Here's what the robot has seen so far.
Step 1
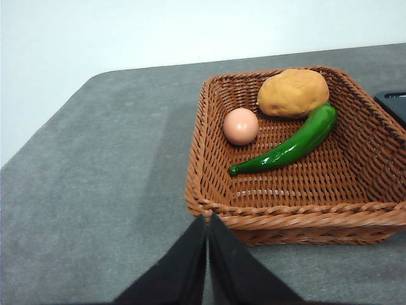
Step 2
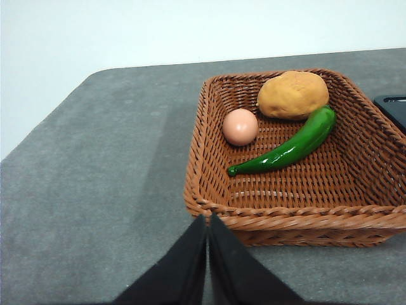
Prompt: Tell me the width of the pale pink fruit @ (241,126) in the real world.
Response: 4.4 centimetres.

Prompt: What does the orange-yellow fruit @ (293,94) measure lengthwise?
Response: 9.1 centimetres.

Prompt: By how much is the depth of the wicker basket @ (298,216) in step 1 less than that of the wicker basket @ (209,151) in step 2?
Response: 9.3 centimetres.

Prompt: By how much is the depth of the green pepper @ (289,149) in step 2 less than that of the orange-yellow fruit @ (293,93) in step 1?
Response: 5.2 centimetres.

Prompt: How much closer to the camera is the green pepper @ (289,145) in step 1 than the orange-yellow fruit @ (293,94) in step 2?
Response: 5.1 centimetres.

